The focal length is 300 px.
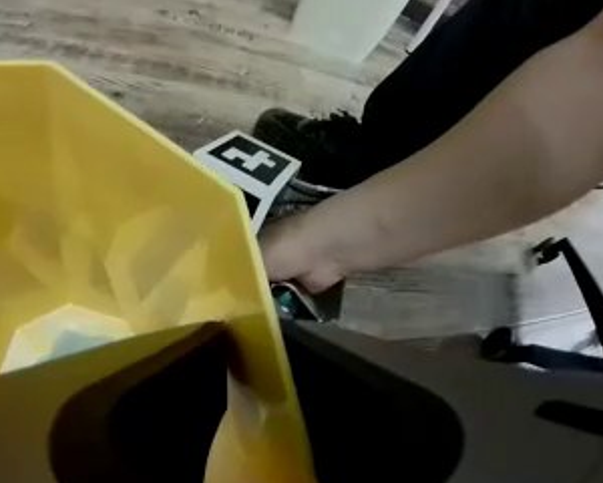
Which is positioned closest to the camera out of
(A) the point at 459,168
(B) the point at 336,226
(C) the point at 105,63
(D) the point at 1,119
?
(D) the point at 1,119

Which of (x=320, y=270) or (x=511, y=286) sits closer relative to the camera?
(x=320, y=270)

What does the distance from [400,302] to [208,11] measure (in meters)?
0.81

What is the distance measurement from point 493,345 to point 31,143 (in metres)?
0.64

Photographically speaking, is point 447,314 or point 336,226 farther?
point 447,314

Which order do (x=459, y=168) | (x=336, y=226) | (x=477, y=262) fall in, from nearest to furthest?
1. (x=459, y=168)
2. (x=336, y=226)
3. (x=477, y=262)

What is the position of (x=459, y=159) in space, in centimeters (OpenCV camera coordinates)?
(10.2, -4.8, 18.2)

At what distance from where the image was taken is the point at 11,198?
0.11m

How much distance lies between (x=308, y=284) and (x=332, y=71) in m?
0.66

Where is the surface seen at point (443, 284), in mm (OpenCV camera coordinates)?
(252, 82, 539)

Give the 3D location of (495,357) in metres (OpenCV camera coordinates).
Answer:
(0.321, 0.199, 0.476)

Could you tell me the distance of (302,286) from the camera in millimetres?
250

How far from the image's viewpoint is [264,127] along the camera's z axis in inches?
18.47

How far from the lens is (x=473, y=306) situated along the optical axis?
21.71 inches

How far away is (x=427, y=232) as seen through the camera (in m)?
0.20

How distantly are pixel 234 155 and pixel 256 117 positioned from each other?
0.35m

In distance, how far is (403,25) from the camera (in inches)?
46.51

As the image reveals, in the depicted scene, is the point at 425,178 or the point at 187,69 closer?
the point at 425,178

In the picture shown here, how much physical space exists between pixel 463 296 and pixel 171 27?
0.83 metres

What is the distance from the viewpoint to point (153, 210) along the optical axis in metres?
0.12

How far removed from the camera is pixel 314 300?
257mm

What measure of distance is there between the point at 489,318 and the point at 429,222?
48.0 centimetres

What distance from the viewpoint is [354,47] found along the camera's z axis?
0.74m
